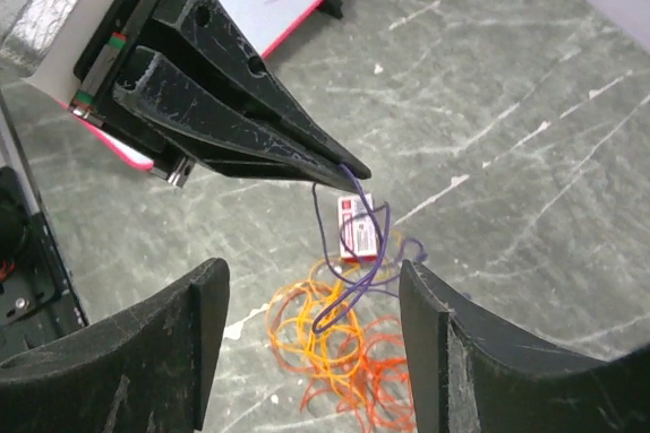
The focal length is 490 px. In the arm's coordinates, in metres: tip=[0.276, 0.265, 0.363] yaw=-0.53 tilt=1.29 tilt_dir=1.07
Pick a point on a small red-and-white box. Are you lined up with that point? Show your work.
Small red-and-white box: at (358, 232)
Spot straight below the gripper: (366, 376)
Offset right in the picture: about -0.004 m
Offset up in the picture: about 0.141 m
Picture right, in the arm's axes = (cos(yaw), sin(yaw)) = (cos(-0.53), sin(-0.53)) = (0.863, -0.506)
Picture up, in the arm's axes = (-sin(yaw), cos(yaw)) = (0.506, 0.863)
Move = offset right * picture right + offset up * picture up = -0.004 * (0.863, -0.506) + 0.141 * (0.506, 0.863) = (0.068, 0.124) m
New position = tip + move = (0.276, 0.265) + (0.068, 0.124) = (0.344, 0.389) m
Distance to move = sqrt(0.068^2 + 0.124^2) = 0.141 m
Lined up (within 0.02 m)? 0.141 >= 0.02, so no
